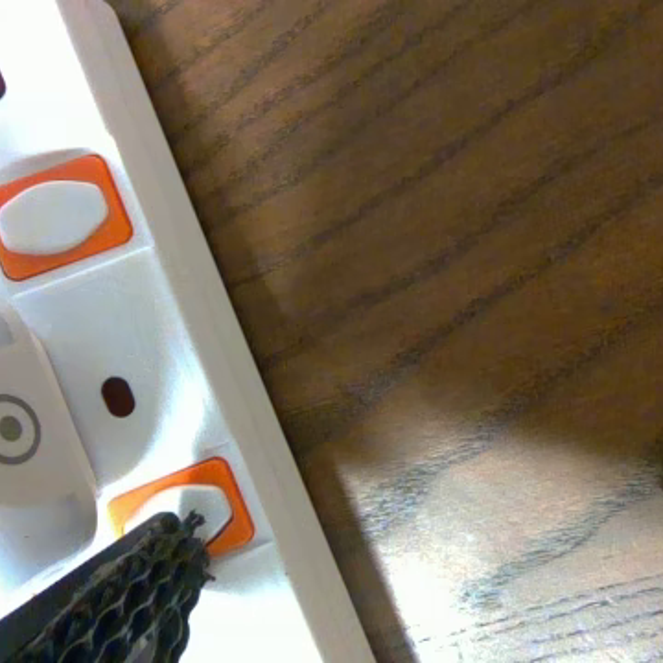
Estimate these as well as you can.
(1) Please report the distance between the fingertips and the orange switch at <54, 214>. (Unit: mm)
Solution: 80 millimetres
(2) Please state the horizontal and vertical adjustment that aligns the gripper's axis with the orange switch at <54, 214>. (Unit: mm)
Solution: left: 59 millimetres, up: 48 millimetres
